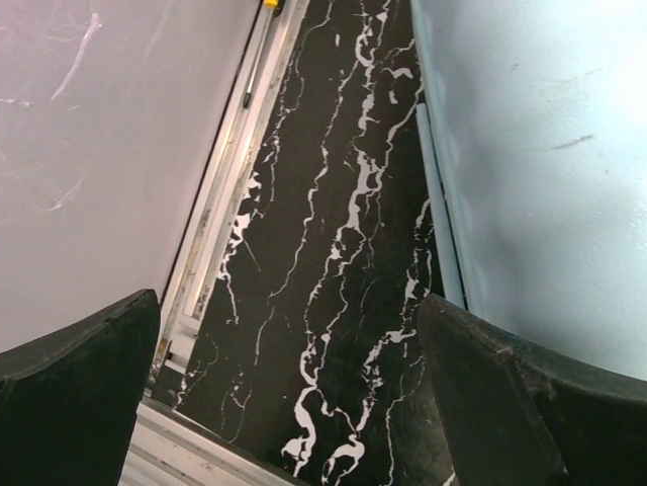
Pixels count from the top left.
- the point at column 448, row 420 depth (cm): 12.3
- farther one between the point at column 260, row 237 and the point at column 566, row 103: point at column 260, row 237
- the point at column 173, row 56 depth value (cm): 33.6
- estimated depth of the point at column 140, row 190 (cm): 35.4
